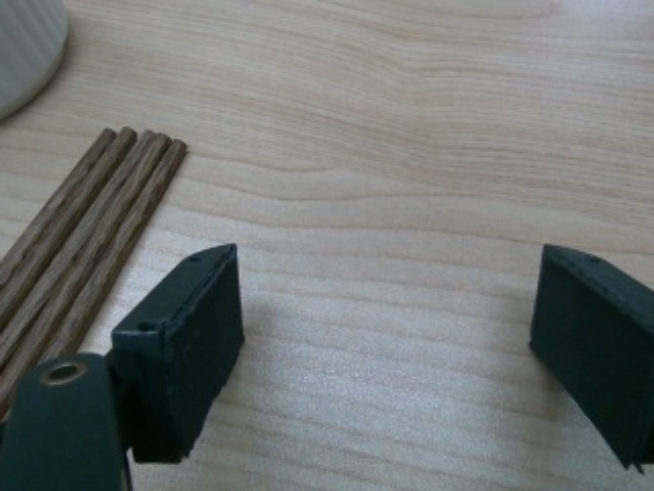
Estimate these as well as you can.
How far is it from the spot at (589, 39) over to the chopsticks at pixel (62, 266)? about 182 mm
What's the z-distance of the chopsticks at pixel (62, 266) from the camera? about 113 mm
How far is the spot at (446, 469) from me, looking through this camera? about 91 mm
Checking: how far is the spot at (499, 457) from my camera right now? about 91 mm
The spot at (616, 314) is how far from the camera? about 65 mm
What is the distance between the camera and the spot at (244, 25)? about 162 mm
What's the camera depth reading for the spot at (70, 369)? about 64 mm
